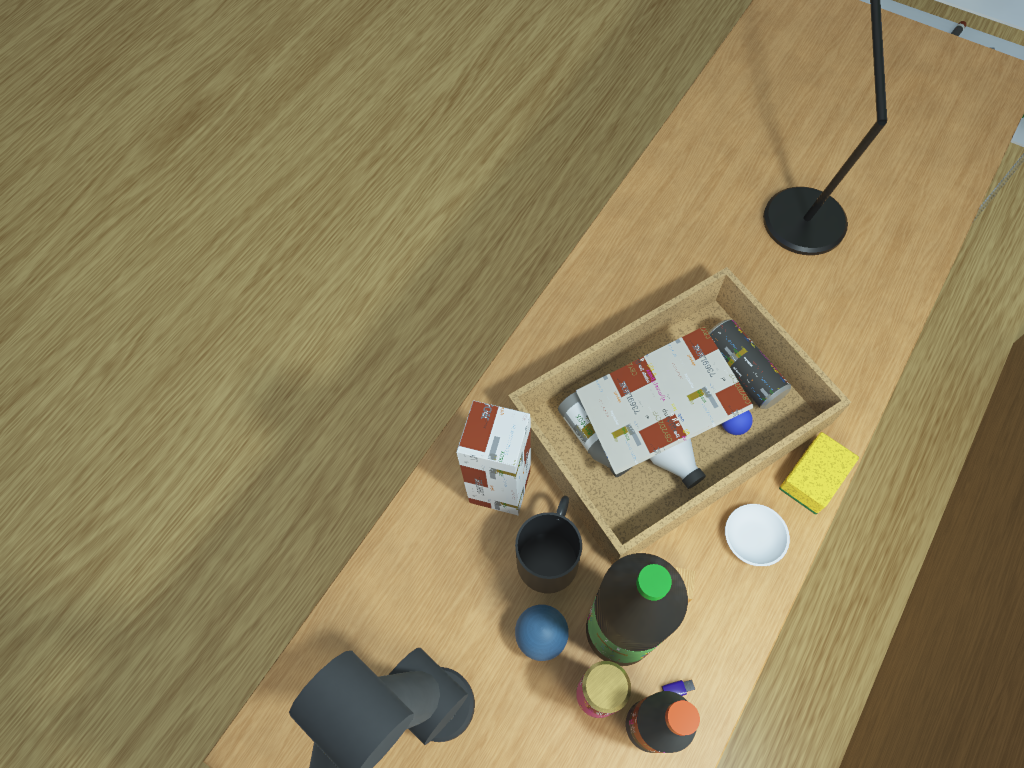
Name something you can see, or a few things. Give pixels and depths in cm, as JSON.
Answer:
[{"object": "bowl", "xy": [757, 535], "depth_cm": 102.7}, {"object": "box", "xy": [495, 456], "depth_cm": 87.6}]

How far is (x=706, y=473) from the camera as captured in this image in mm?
1068

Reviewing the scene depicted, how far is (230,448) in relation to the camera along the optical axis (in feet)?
6.172

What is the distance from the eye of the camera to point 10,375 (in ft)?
6.509

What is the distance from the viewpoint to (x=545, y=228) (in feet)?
7.033

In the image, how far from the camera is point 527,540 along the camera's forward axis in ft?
3.374

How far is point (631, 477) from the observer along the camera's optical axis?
1068mm

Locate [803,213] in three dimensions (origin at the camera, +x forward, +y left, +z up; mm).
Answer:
(1237, -469, 274)

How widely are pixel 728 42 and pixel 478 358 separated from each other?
925 mm

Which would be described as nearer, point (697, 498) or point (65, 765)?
point (697, 498)

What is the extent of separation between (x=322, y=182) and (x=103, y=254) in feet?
2.085

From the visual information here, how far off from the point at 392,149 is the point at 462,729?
178.7cm

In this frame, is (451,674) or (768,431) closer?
(451,674)

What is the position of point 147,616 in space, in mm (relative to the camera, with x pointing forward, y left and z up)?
(1712, 811, -517)

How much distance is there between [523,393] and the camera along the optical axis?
3.440 ft

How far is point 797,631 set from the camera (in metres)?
1.664

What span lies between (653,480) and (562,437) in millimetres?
140
